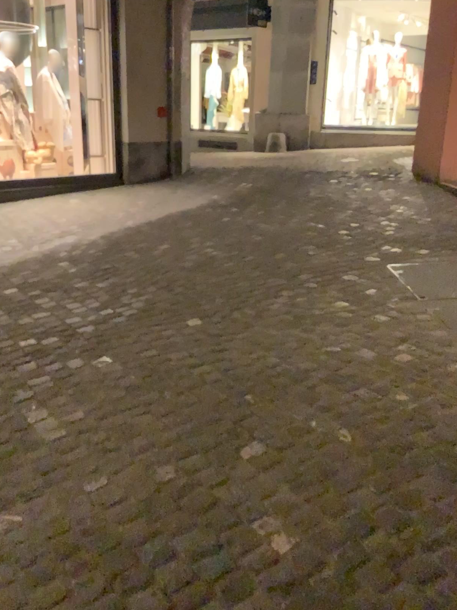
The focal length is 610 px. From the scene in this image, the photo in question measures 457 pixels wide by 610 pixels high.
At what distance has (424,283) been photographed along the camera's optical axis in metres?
3.86

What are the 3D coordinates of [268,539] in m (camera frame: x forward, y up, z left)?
(1.78, -0.68, -0.12)

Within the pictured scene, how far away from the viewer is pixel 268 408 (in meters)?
2.50

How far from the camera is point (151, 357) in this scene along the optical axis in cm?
303

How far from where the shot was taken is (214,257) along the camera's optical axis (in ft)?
15.4

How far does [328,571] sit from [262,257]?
3145 millimetres

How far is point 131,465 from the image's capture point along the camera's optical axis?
218cm

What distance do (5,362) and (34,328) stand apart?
445 millimetres

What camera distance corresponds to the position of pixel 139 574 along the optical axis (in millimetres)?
1689

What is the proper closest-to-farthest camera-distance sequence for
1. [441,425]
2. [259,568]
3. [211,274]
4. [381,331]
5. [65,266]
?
[259,568]
[441,425]
[381,331]
[211,274]
[65,266]

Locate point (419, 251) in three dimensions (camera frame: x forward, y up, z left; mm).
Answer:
(4490, 394, -1412)

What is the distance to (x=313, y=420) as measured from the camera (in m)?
2.40

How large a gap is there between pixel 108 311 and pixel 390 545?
2.38 metres

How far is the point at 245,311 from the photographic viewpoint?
3.56 metres

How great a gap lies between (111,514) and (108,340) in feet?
4.75

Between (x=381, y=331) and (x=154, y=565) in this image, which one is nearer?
(x=154, y=565)

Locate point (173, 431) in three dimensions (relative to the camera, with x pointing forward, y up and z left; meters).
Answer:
(2.37, -0.49, 0.21)

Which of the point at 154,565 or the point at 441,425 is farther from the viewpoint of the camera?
the point at 441,425

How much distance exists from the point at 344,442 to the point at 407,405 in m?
0.39

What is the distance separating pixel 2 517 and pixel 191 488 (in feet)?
1.99

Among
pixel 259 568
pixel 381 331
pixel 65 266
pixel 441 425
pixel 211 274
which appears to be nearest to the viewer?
pixel 259 568

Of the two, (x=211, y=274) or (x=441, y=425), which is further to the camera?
(x=211, y=274)

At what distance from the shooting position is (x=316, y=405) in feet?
8.21
